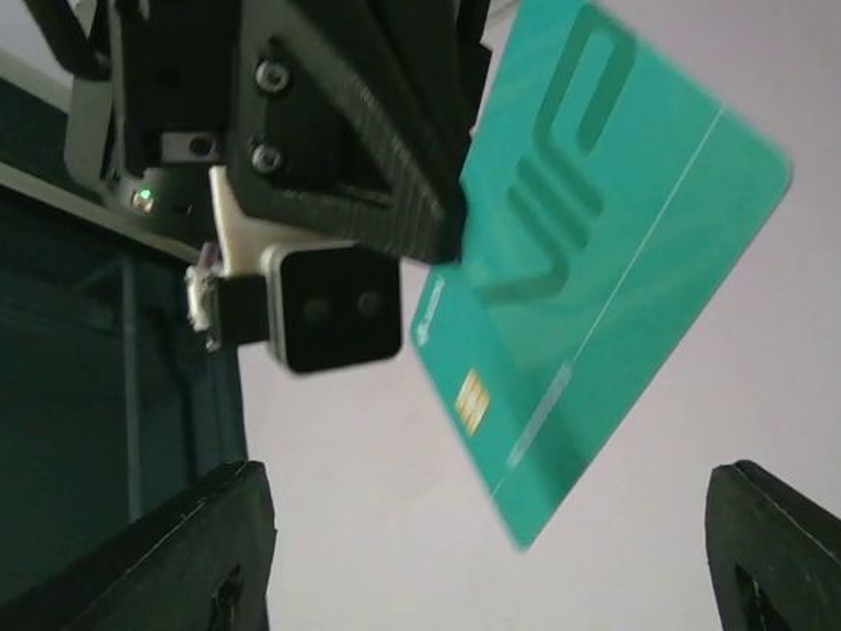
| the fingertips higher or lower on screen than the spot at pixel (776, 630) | higher |
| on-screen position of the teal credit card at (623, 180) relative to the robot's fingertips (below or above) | above |
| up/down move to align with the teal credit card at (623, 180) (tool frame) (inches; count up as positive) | 1.7 |
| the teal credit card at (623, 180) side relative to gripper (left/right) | right |
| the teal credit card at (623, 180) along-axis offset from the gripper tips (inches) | 0.7 |
